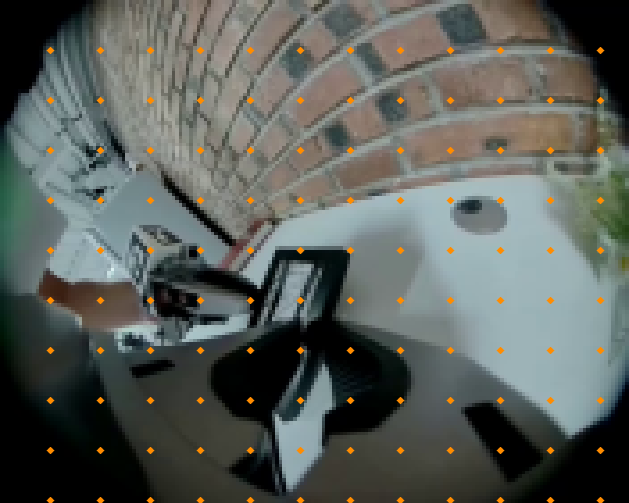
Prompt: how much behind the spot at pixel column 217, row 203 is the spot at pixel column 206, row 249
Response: 223 millimeters

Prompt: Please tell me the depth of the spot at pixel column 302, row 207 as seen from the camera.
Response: 353 millimeters

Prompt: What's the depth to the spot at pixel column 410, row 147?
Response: 146 millimeters

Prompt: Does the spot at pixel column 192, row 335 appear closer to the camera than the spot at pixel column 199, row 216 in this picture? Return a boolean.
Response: true

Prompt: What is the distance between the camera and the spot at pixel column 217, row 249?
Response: 875 millimeters

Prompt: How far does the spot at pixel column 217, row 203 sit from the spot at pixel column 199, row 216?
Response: 451 millimeters

